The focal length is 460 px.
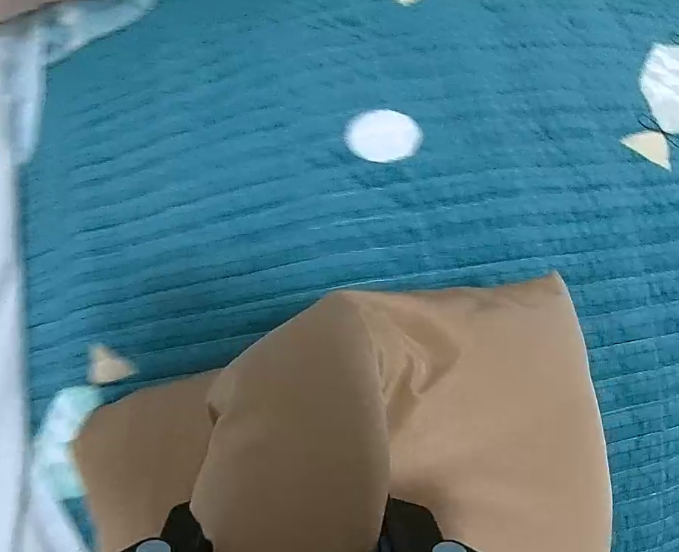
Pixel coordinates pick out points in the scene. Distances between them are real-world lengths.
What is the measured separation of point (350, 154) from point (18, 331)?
256 mm

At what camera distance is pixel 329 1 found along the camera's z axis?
0.287 meters

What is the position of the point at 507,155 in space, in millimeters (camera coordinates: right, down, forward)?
(98, -73, 249)

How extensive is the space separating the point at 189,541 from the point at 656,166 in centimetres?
30.6

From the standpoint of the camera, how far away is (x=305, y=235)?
10.17 inches

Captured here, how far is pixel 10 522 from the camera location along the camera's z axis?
226 millimetres

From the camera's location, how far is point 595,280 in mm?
229

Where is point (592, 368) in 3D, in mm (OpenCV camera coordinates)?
(140, 45, 221)

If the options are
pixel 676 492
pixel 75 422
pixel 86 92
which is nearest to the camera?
pixel 676 492

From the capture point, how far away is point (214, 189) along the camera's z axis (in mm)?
273

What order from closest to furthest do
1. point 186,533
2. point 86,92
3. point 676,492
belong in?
point 186,533
point 676,492
point 86,92

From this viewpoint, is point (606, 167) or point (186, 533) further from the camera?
point (606, 167)

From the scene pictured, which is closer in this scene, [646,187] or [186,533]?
[186,533]

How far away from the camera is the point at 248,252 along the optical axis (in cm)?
26.2

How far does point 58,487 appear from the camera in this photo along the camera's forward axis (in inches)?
9.95

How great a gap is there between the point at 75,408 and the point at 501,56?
363 millimetres

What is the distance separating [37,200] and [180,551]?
1.075 ft

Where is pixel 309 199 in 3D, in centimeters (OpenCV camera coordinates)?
(-1.7, -4.4, 26.2)

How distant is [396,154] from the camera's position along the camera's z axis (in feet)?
0.849

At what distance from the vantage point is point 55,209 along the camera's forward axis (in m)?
0.293

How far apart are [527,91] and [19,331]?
0.376 meters

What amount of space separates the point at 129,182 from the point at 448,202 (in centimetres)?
20.5
